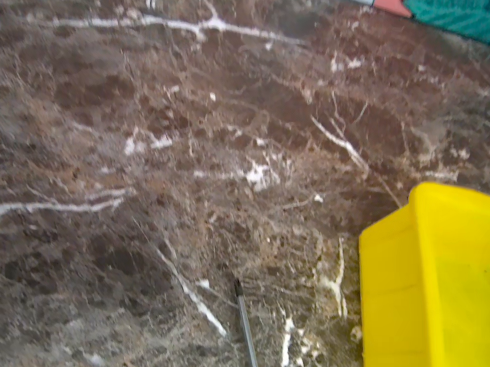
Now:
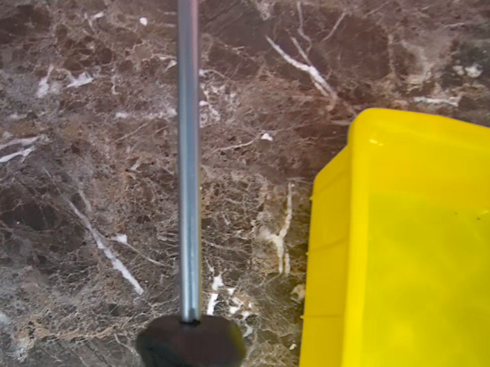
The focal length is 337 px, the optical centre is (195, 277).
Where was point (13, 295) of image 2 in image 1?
[107, 337]
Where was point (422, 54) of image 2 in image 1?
[426, 139]
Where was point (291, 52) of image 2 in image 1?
[331, 130]
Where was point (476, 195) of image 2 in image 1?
[487, 251]
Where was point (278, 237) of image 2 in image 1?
[335, 284]
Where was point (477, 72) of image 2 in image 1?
[466, 155]
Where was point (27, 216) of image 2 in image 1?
[119, 261]
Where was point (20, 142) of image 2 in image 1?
[110, 193]
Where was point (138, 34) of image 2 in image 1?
[209, 106]
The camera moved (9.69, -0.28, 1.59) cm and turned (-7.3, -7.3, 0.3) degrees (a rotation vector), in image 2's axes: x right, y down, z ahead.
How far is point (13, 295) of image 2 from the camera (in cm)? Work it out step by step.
Same point in image 1: (107, 337)
Lens distortion: small
With the camera's turn undone = (107, 337) rotated by (7.3, 7.3, -0.3) degrees = (153, 293)
Disparity in x = 153 - 13 = 140 px
Pixels from centre = 153 - 195 = -42 px
Depth = (focal length * move right - pixels from centre * move ahead) / disparity = (337 * 9.69 - (-42) * 1.59) / 140 = (3265.53 - (-66.78)) / 140 = 3332.31 / 140 = 23.8 cm
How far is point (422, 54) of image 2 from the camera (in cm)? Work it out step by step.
Same point in image 1: (426, 139)
Lens distortion: small, but non-square pixels can throw off triangulation
Depth ≈ 29.8 cm
